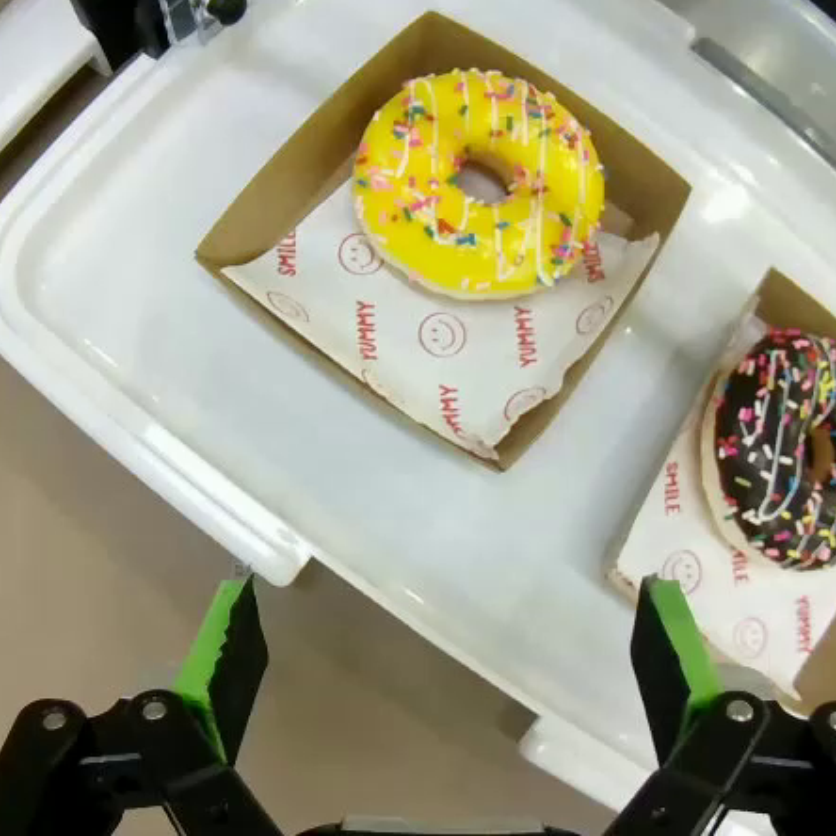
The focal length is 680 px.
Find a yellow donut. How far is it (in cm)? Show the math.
Pixel: (469, 247)
Endpoints: (368, 130), (585, 238)
Apparent span = sqrt((585 - 368)^2 + (238 - 130)^2) = 242 px
True span ≈ 8.9 cm
Depth = focal length * true span / apparent span = 680 * 8.9 / 242 = 25.0 cm
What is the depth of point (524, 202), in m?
0.237
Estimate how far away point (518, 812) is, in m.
0.235
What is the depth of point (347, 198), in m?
0.257
